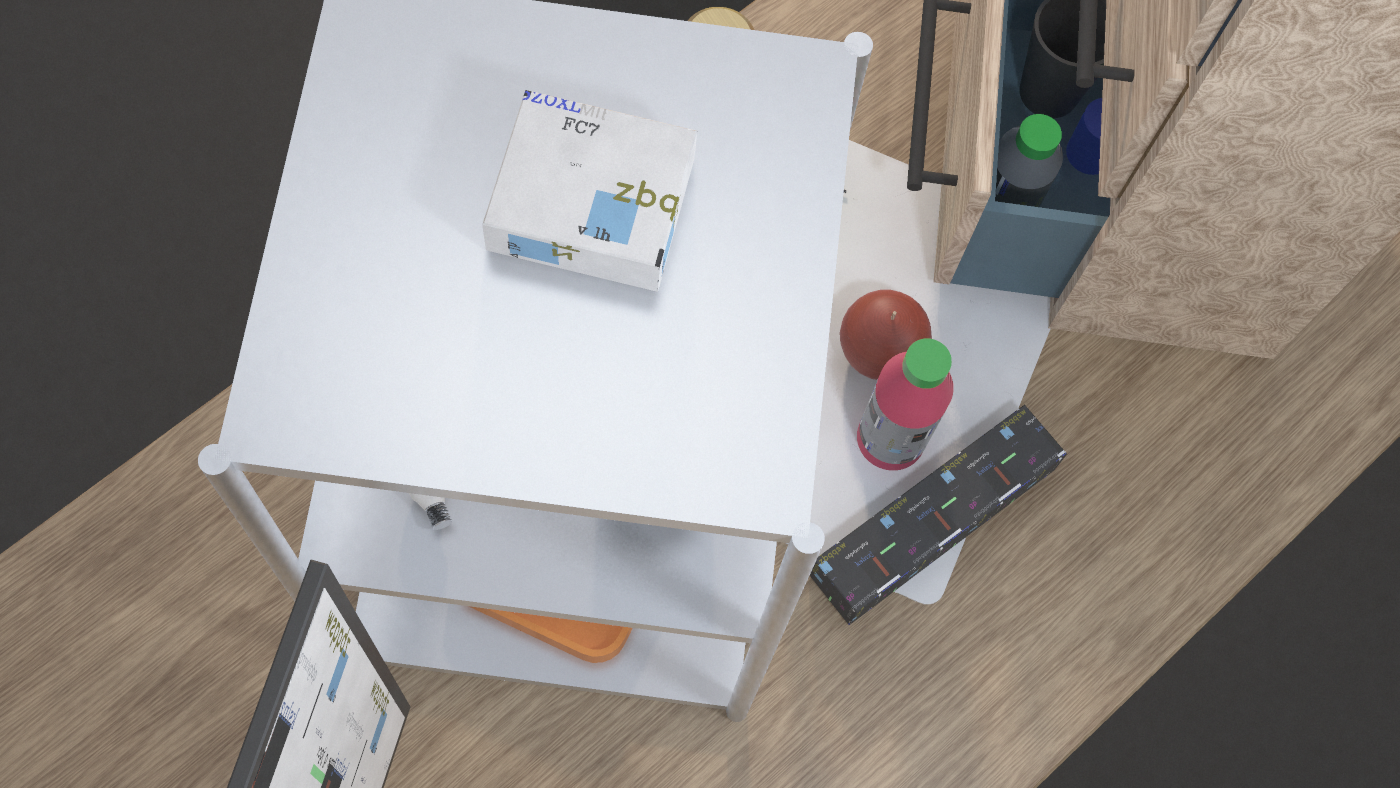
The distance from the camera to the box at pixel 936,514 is 1.2 meters.
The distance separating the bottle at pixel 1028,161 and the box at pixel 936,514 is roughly 0.3 meters.
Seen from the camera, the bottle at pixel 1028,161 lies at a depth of 1.2 meters.
